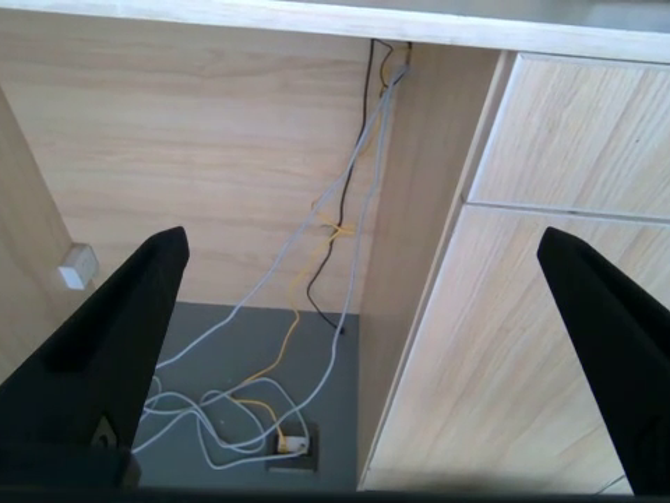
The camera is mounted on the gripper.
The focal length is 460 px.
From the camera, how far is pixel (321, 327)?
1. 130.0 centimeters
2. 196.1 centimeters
1
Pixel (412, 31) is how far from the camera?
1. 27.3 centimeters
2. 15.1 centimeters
1
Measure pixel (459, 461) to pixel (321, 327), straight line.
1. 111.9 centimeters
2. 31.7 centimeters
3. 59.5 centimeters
3
